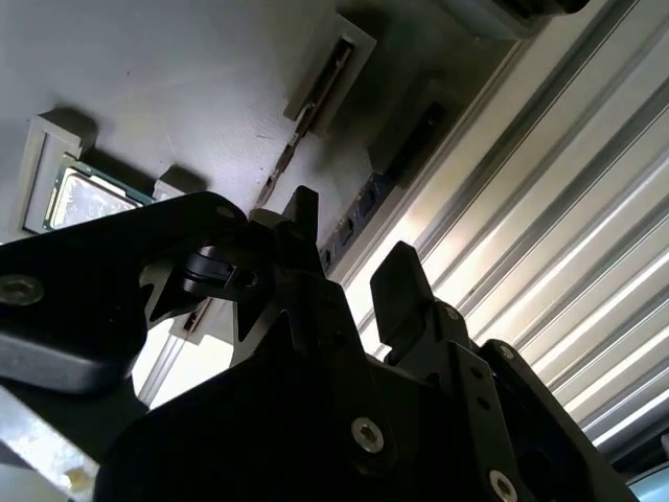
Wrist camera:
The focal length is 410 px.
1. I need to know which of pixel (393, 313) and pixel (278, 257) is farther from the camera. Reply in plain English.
Given pixel (393, 313) and pixel (278, 257), the farther one from the lens is pixel (393, 313).
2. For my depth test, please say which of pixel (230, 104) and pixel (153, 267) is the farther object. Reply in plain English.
Between pixel (230, 104) and pixel (153, 267), the greater distance from the camera belongs to pixel (230, 104).
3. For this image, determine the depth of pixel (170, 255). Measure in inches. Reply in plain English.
In camera coordinates, pixel (170, 255) has a depth of 3.5 in.
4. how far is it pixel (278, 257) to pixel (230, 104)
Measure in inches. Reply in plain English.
Taking depth into account, pixel (278, 257) and pixel (230, 104) are 3.2 in apart.
